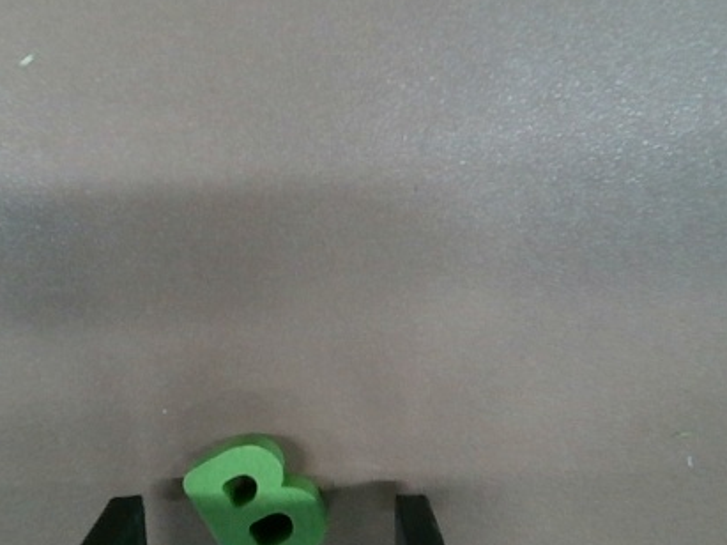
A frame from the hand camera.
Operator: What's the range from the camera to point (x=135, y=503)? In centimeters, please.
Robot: Around 14.7 cm.
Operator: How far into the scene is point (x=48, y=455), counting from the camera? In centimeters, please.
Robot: Depth: 15.9 cm.
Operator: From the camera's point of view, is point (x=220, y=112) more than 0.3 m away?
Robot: no
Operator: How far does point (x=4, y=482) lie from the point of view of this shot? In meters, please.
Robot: Its depth is about 0.159 m.
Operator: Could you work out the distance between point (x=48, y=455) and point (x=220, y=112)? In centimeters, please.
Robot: ~9.1 cm
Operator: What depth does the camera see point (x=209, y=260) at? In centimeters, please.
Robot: I'd estimate 15.5 cm.
